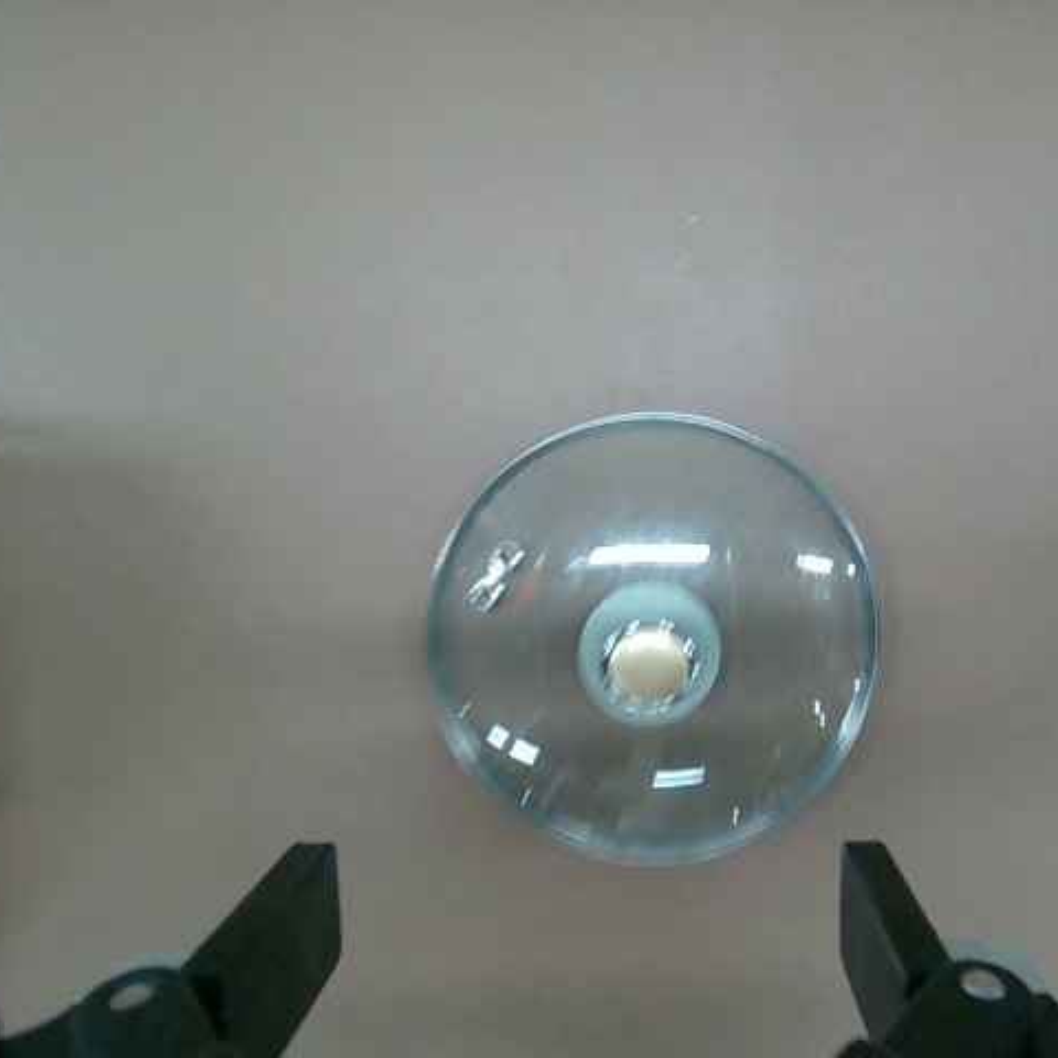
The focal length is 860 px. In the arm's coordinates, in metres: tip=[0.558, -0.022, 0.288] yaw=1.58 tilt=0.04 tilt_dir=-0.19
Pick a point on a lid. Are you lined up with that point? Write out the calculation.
Lid: at (657, 635)
Spot straight below the gripper: (631, 589)
Error right in the image ≈ 0.014 m
Error up in the image ≈ -0.019 m
Image right, in the arm's axes = (cos(yaw), sin(yaw)) = (cos(1.58), sin(1.58)) = (-0.009, 1.000)
Image up, in the arm's axes = (-sin(yaw), cos(yaw)) = (-1.000, -0.009)
Move = error right × image right + error up × image up = 0.014 × (-0.009, 1.000) + (-0.019) × (-1.000, -0.009) = (0.019, 0.014) m
Target = tip + move = (0.558, -0.022) + (0.019, 0.014) = (0.577, -0.008) m
Distance to move = √(0.019² + 0.014²) = 0.024 m
Lined up (within 0.02 m)? 0.024 ≥ 0.02, so no
